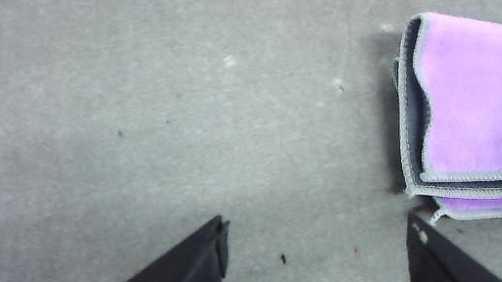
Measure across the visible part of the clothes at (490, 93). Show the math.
Real span ≈ 13.2 cm
Edges: (485, 21), (500, 217)
Apparent span = sqrt((500 - 485)^2 + (217 - 21)^2) = 197 px
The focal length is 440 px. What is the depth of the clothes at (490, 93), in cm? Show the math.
Depth = focal length * real span / apparent span = 440 * 13.2 / 197 = 29.5 cm
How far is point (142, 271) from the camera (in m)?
0.09
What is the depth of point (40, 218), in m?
0.25
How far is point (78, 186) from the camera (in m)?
0.26
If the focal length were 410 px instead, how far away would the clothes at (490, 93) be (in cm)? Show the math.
Depth = focal length * real span / apparent span = 410 * 13.2 / 197 = 27.5 cm
